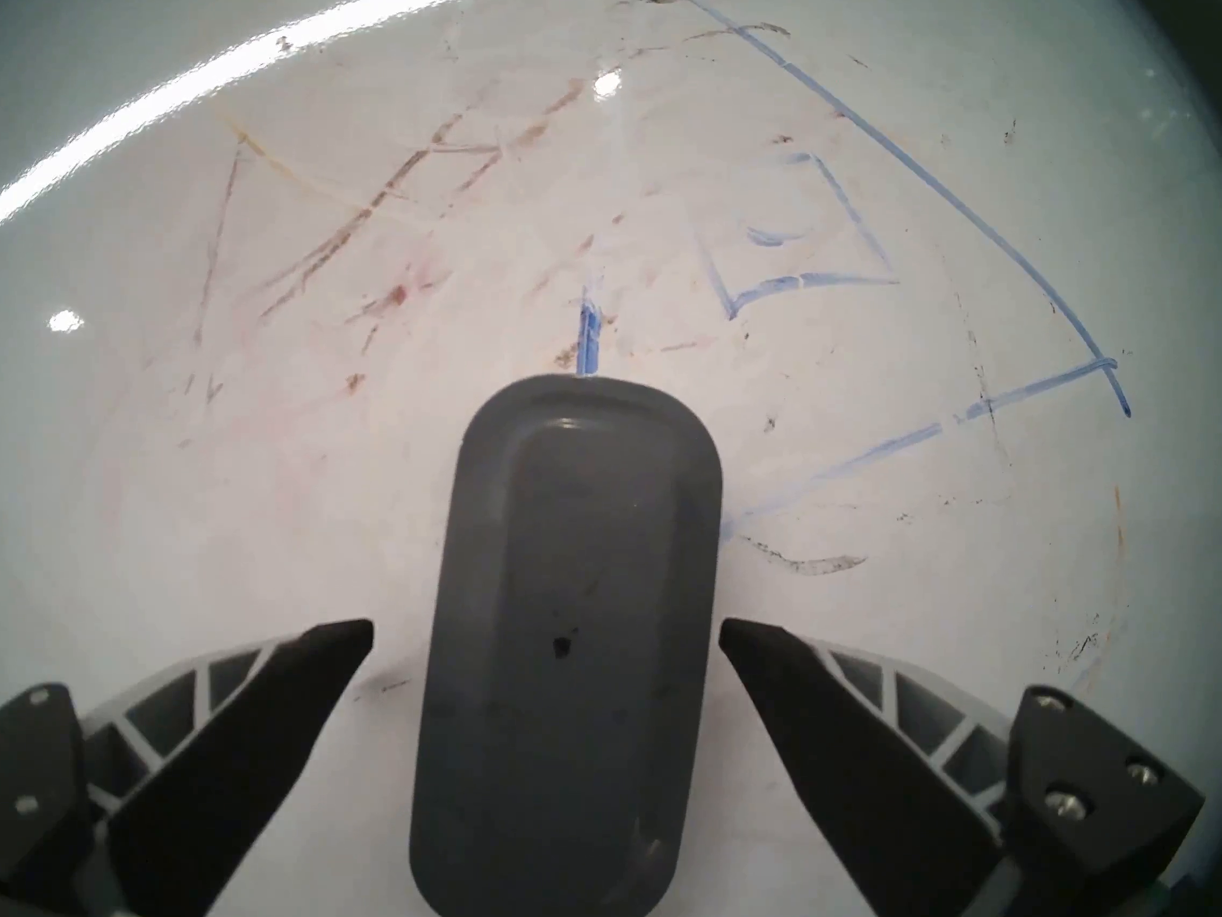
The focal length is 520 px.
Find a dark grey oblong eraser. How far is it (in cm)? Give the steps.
Location: (562, 702)
Edges: (431, 643), (703, 678)
Apparent size = √((703 - 431)² + (678 - 643)²) = 274 px
Real size ≈ 5.1 cm
Distance = focal length · real size / apparent size = 520 · 5.1 / 274 = 9.7 cm
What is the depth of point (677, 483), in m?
0.102
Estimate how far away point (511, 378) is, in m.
0.133
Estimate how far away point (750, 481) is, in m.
0.136
